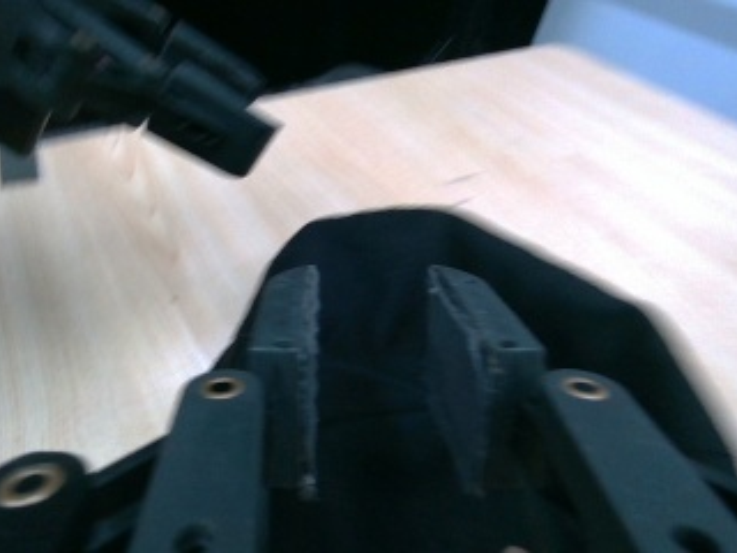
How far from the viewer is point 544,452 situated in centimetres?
6.8

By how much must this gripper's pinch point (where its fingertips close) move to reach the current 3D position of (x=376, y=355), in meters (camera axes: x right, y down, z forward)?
(0.003, 0.028, 0.103)

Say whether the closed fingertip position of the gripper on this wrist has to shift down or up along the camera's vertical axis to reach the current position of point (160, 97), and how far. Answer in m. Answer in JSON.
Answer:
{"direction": "up", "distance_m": 0.061}

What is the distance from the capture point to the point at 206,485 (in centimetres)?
5.0

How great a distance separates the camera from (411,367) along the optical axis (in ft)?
0.697

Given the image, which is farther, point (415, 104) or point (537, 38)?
point (537, 38)

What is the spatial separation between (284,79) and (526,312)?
3.466ft

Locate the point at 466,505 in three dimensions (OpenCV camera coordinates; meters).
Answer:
(0.033, 0.079, 0.175)

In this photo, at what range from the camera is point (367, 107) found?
395 mm

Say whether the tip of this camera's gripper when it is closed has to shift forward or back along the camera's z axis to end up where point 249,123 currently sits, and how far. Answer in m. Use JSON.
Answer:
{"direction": "forward", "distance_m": 0.050}

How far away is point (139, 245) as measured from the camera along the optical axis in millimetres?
254

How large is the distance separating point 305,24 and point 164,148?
90.9 cm

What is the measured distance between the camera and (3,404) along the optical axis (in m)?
0.183

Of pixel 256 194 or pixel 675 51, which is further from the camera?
pixel 675 51

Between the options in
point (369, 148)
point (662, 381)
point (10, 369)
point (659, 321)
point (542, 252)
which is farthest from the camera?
point (369, 148)

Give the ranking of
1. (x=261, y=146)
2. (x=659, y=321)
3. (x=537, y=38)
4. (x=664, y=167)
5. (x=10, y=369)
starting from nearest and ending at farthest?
(x=261, y=146) < (x=10, y=369) < (x=659, y=321) < (x=664, y=167) < (x=537, y=38)

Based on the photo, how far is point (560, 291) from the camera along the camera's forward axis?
25.2 centimetres

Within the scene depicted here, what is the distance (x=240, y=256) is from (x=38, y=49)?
0.146 metres

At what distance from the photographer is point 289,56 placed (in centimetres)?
112.1

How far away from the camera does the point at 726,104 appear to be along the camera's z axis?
119.8cm

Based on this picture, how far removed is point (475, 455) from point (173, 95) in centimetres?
13.4

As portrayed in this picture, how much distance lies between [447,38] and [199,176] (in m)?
1.219

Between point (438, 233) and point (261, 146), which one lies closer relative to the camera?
point (261, 146)

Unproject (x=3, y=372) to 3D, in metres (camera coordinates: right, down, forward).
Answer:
(-0.149, 0.039, 0.192)

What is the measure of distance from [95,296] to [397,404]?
0.148 metres

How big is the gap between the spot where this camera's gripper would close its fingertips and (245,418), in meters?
0.055

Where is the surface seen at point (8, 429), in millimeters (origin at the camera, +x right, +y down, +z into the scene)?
(-135, 57, 176)
